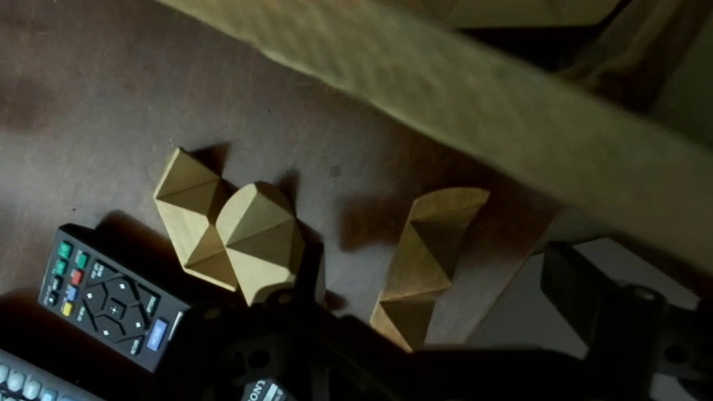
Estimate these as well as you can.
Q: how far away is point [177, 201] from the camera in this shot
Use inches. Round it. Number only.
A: 7
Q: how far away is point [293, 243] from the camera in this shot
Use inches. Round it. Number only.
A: 7
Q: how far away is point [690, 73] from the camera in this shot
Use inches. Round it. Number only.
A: 3
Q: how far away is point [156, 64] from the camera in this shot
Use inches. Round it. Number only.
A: 7
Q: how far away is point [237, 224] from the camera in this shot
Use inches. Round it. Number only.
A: 6
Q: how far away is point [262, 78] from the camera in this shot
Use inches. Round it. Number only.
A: 7
